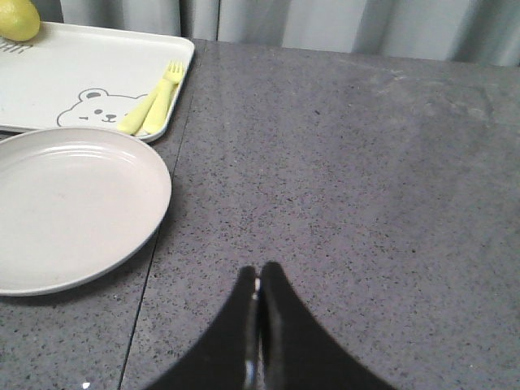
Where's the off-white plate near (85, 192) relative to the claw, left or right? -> left
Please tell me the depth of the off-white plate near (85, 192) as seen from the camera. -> approximately 39.2 cm
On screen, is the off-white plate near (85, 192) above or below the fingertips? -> above
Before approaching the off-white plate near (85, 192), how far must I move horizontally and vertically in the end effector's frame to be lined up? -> 17.2 cm left, 7.3 cm down
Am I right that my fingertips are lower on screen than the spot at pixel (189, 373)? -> no
